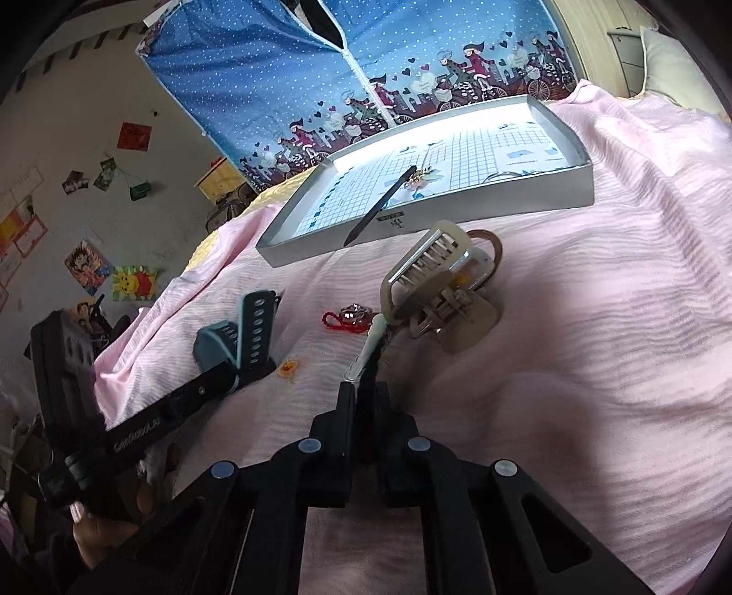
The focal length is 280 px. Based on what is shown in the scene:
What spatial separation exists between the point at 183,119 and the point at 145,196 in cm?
92.0

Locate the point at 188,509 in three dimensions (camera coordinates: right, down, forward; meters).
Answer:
(-0.042, 0.046, 0.047)

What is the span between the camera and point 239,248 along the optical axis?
39.9 centimetres

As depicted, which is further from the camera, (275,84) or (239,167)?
(239,167)

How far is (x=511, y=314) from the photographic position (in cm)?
12.6

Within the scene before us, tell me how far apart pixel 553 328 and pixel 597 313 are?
0.079 feet

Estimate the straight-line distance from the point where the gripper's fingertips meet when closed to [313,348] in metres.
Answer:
0.059

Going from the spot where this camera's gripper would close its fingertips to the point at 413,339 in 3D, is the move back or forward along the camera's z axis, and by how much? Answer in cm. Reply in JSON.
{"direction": "forward", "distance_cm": 2.0}

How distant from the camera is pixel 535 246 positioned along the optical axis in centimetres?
14.2

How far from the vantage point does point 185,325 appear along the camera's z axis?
303 millimetres

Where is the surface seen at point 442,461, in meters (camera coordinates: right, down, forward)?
(0.022, 0.039, 0.067)

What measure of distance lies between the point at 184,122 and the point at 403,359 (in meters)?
3.036

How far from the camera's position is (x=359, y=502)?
0.086m

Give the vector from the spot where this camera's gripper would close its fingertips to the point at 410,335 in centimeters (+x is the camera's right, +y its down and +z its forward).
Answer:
(2.5, -2.7, 2.2)

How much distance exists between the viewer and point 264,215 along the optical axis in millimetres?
415

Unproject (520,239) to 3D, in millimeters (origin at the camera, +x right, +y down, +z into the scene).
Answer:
(100, -51, 153)

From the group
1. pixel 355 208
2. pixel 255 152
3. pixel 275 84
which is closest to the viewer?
pixel 355 208

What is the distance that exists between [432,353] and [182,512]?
12.5 cm

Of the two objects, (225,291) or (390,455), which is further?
(225,291)

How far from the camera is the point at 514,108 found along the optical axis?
0.257m

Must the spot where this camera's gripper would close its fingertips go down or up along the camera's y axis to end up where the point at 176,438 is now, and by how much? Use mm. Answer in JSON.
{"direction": "down", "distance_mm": 48}

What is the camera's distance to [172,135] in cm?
174.1

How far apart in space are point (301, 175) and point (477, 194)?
1.622 ft

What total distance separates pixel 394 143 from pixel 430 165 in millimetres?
131

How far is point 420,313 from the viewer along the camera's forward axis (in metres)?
0.137

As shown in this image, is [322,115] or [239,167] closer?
[322,115]

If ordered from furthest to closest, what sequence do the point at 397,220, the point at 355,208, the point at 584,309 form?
the point at 355,208
the point at 397,220
the point at 584,309
